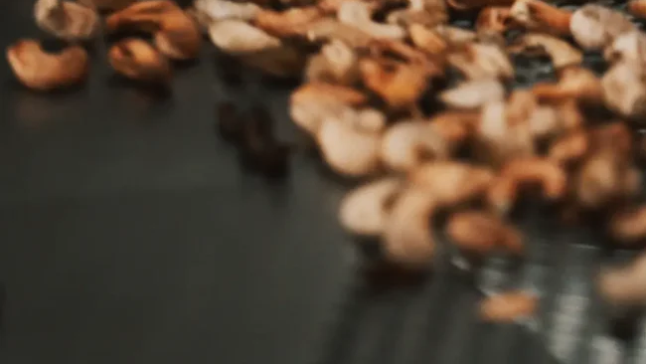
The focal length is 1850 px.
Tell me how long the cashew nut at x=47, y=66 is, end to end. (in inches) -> 0.9 inches
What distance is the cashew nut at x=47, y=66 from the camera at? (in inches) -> 21.2 inches
